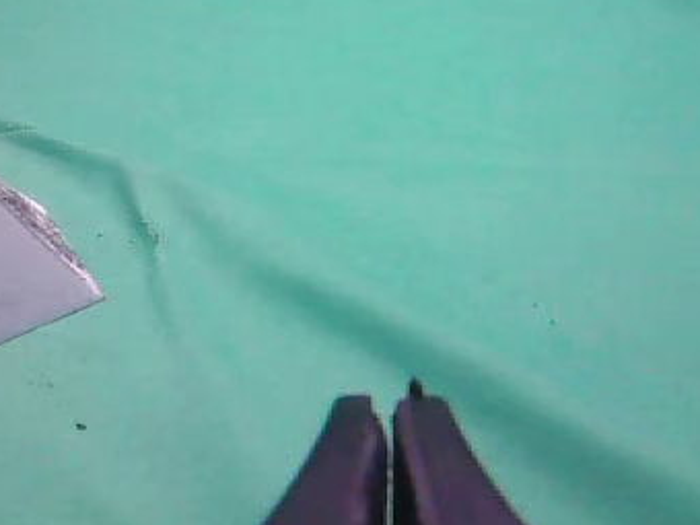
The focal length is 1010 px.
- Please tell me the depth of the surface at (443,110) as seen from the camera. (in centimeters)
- 41.4 cm.
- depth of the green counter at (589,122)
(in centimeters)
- 40.0 cm.
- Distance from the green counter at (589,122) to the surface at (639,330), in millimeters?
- 115 mm.
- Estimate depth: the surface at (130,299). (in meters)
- 0.339 m.
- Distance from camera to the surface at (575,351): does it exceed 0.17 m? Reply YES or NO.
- YES.
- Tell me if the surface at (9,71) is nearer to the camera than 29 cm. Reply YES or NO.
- NO.
